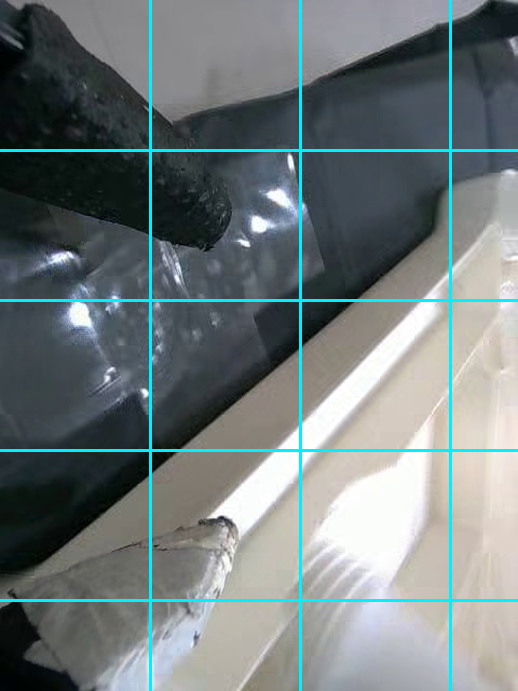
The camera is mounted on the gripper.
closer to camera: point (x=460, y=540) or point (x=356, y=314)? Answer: point (x=356, y=314)
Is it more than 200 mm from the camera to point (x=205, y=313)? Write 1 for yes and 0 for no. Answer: 0
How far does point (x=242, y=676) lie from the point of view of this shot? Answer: 111 mm
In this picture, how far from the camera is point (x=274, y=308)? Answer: 165 mm
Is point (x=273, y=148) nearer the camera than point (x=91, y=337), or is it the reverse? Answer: point (x=91, y=337)
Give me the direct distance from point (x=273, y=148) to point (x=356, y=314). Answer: 66 mm
